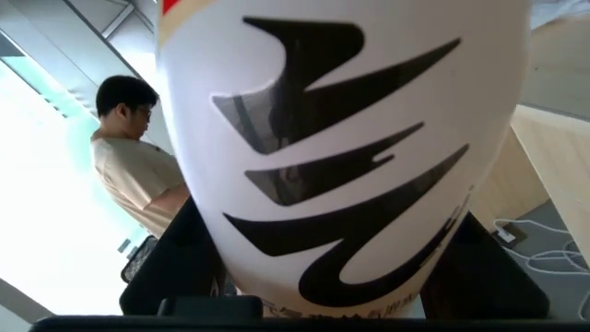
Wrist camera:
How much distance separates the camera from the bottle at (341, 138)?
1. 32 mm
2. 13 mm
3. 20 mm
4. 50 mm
4.
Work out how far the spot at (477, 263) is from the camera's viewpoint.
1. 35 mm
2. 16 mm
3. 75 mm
3.
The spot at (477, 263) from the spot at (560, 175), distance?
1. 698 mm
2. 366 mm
2.
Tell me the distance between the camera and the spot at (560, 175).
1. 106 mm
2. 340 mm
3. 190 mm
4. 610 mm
2.
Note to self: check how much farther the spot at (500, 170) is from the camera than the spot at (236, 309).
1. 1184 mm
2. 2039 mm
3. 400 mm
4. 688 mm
1.
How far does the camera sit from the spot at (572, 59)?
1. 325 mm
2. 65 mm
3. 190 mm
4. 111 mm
1.
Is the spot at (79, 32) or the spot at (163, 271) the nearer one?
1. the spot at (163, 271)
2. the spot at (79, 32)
1.
